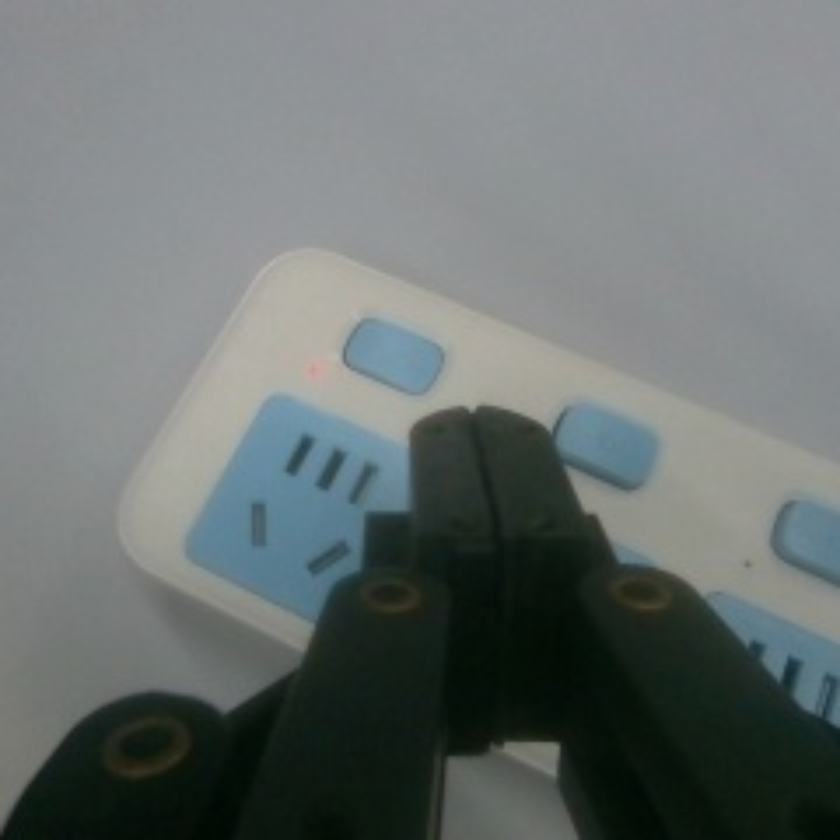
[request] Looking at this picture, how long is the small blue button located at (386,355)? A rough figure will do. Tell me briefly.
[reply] Measured along its longest side, the small blue button located at (386,355) is about 2 centimeters.
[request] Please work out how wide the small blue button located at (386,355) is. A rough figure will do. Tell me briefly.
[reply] To grasp the small blue button located at (386,355), the gripper must open about 1 centimeter.
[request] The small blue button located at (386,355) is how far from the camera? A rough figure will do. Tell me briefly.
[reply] Measured from the camera, the small blue button located at (386,355) is 15 centimeters away.
